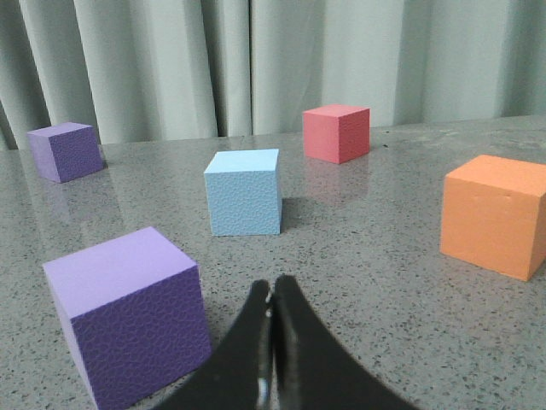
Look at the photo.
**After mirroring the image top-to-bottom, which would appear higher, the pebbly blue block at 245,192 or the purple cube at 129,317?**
the purple cube

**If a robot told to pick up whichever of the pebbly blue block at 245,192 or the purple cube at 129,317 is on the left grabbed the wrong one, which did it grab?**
the pebbly blue block

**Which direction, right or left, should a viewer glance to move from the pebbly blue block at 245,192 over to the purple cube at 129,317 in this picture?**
left

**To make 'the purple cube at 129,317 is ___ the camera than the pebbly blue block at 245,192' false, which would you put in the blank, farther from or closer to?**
farther from

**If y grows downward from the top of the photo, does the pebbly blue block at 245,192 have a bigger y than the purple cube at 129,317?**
no

